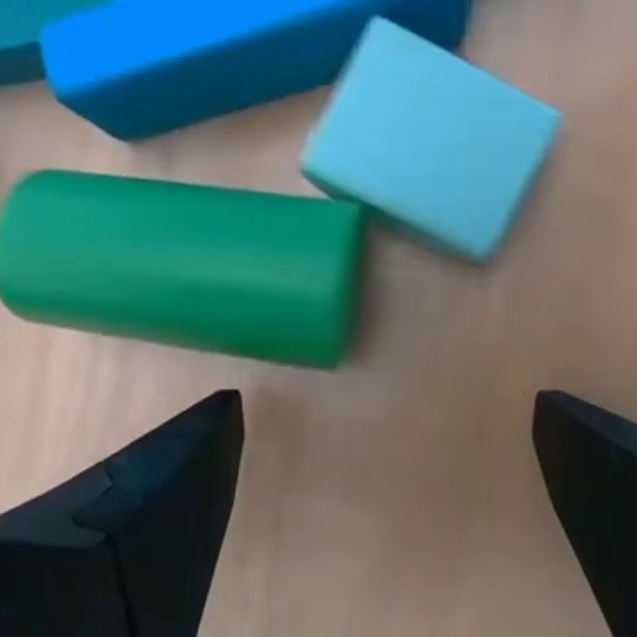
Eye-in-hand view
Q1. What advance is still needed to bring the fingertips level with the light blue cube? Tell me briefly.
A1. 0.2 inches forward.

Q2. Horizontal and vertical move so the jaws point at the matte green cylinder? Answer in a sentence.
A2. Go 1.4 inches left and 1.3 inches up.

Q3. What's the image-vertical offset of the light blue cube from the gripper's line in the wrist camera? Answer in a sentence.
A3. It's 2.1 inches up.

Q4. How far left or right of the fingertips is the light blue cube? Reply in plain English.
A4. 0.3 inches right to line up with the light blue cube.

